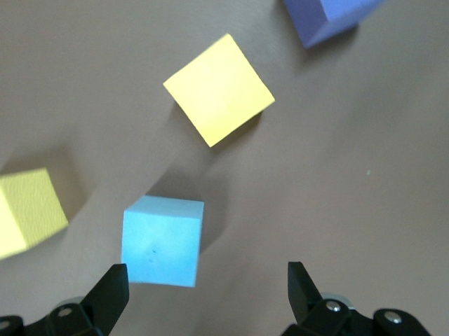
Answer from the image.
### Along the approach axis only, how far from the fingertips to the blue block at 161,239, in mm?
53 mm

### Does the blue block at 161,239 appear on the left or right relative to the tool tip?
left

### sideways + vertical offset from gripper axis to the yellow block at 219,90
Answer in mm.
right: 6 mm, then up: 113 mm

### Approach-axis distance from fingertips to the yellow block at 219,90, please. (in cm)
5.0 cm

